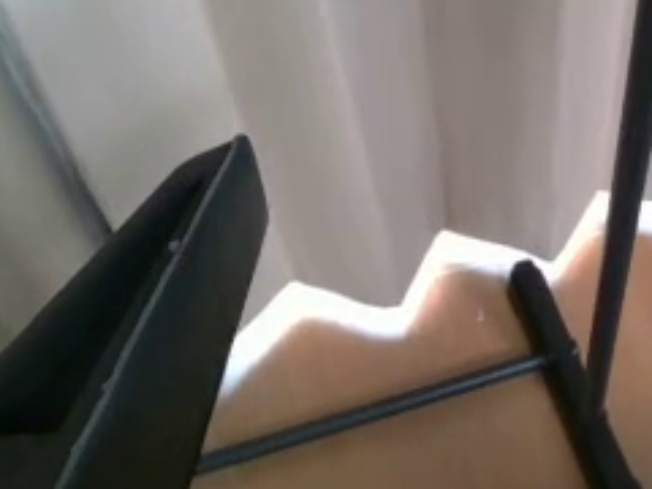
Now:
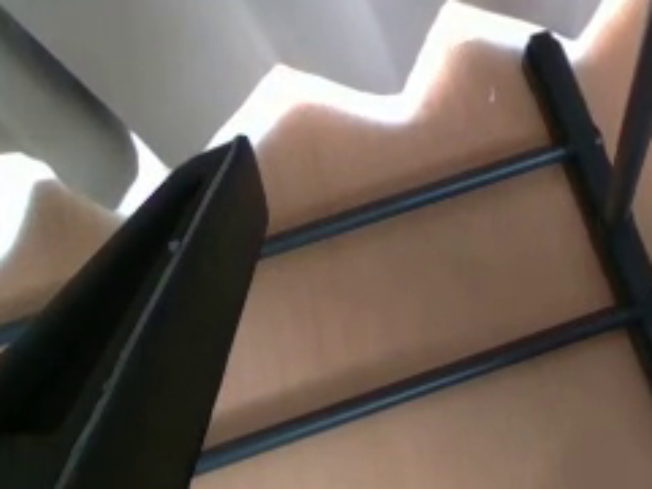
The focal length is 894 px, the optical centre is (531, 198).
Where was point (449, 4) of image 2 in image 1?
[444, 233]
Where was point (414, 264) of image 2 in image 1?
[405, 462]
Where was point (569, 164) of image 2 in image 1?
[548, 371]
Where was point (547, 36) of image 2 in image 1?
[529, 263]
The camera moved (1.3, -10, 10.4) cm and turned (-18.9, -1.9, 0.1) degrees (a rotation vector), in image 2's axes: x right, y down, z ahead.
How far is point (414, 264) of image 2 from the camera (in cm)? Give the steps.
Match in image 1: (405, 462)
Lens distortion: small
Without the rotation = (405, 462) rotated by (18.9, 1.9, -0.1) degrees = (440, 160)
Parallax in y = 160 - 264 = -104 px
Pixels from centre = 160 - 198 = -38 px
Depth = (focal length * move down - pixels from centre * move ahead) / parallax = (894 * (-10) - (-38) * 10.4) / (-104) = (-8940 - (-395.2)) / (-104) = -8544.8 / (-104) = 82.2 cm
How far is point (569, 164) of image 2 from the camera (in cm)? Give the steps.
Match in image 1: (548, 371)
Lens distortion: small
Without the rotation = (548, 371) rotated by (18.9, 1.9, -0.1) degrees = (578, 73)
Parallax in y = 73 - 164 = -91 px
Pixels from centre = 73 - 198 = -125 px
Depth = (focal length * move down - pixels from centre * move ahead) / parallax = (894 * (-10) - (-125) * 10.4) / (-91) = (-8940 - (-1300)) / (-91) = -7640 / (-91) = 84.0 cm
